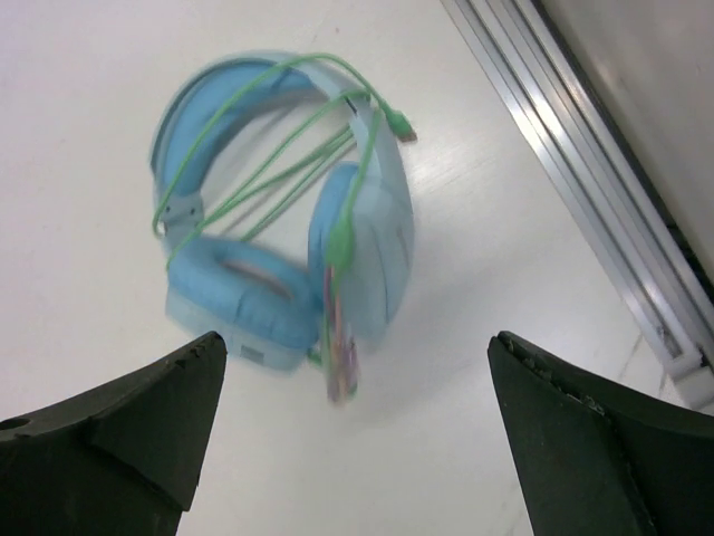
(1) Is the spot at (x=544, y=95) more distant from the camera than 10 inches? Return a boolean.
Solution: True
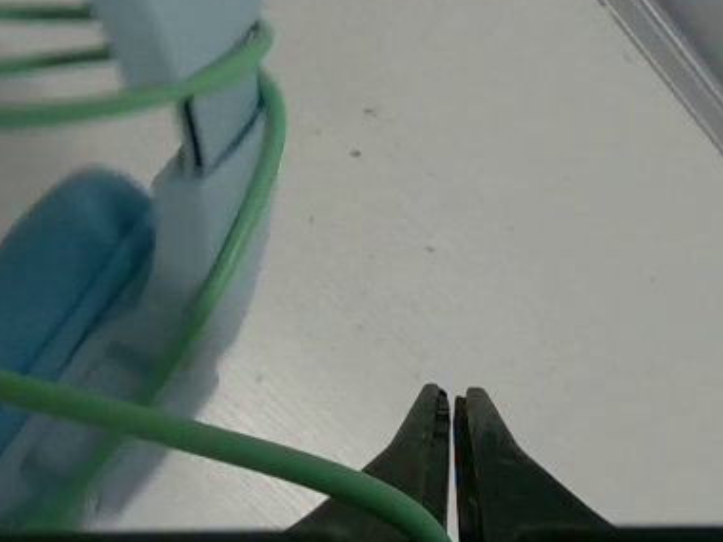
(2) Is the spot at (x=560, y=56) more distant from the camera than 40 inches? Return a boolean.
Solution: False
